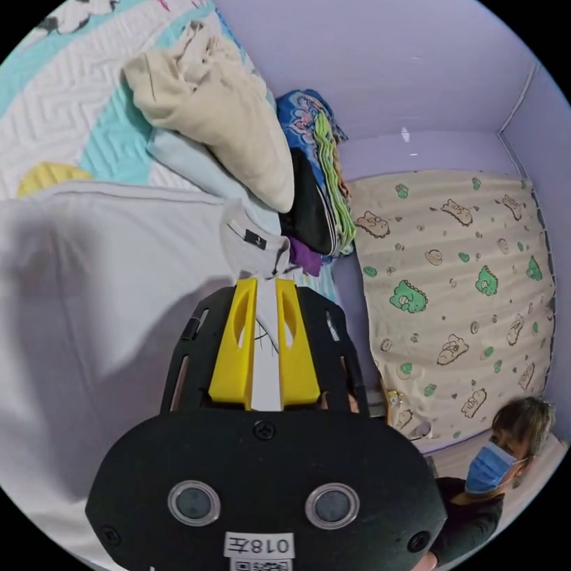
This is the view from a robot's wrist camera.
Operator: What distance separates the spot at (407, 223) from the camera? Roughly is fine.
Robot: 135 cm.
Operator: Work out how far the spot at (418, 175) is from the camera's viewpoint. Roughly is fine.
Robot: 131 cm.
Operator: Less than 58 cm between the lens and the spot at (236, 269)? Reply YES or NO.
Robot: YES.
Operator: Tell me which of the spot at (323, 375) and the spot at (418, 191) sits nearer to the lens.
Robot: The spot at (323, 375).
